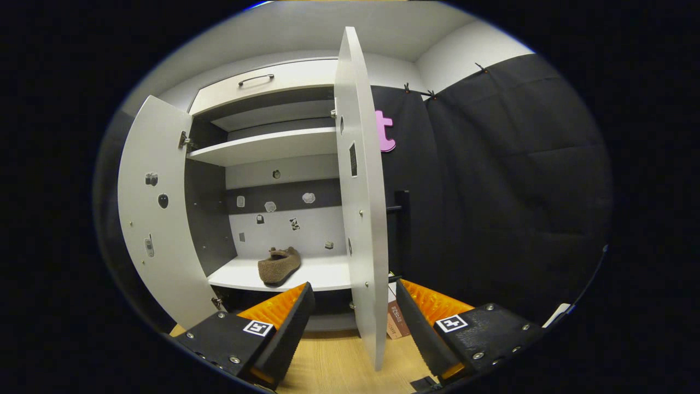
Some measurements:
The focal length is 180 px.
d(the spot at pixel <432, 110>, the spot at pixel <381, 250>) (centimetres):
116.4
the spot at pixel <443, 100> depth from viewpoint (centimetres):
81.5
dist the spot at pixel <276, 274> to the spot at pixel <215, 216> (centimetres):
37.6
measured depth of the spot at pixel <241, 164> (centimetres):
63.2
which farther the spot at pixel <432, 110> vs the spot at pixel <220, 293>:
spot at pixel <432, 110>
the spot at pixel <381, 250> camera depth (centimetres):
14.6
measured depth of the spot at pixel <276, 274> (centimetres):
40.0
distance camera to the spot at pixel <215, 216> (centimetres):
52.1
